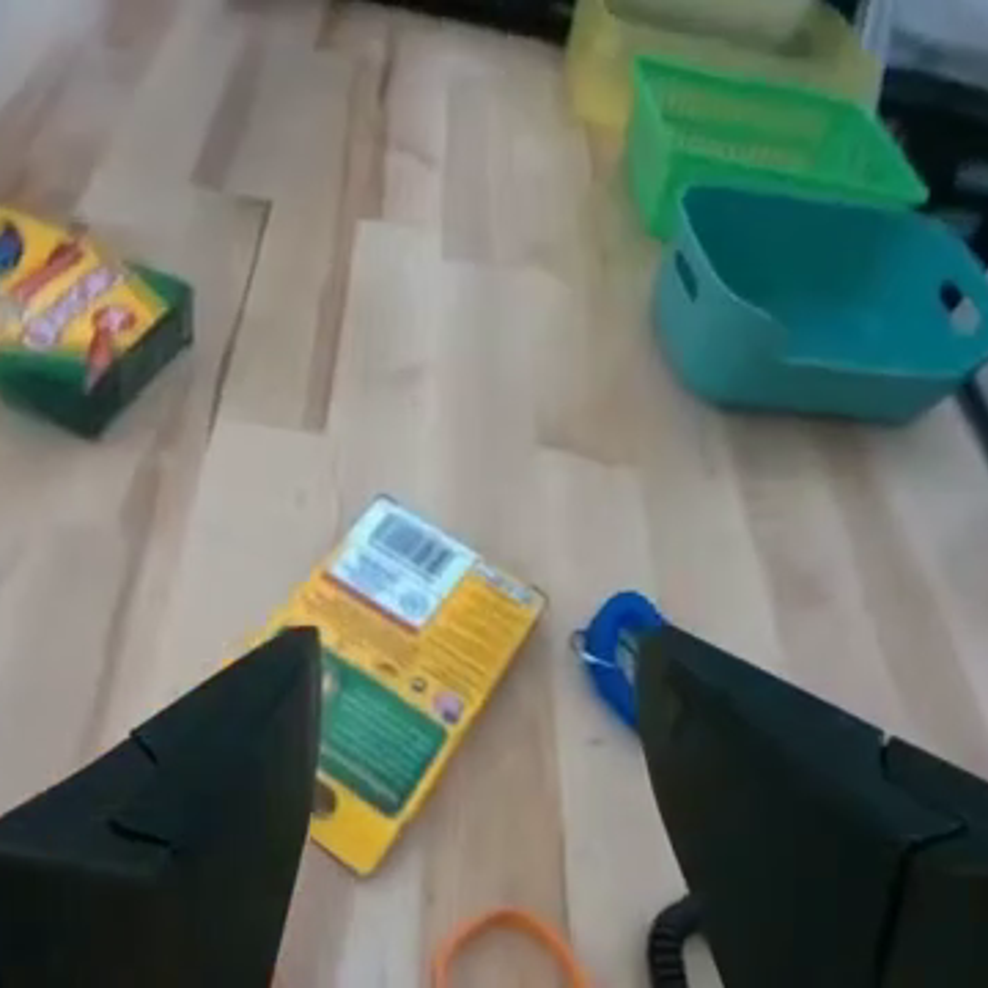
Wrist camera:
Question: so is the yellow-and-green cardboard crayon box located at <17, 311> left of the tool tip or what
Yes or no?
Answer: Yes.

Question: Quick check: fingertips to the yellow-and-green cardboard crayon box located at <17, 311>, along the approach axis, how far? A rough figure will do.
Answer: 0.24 metres.

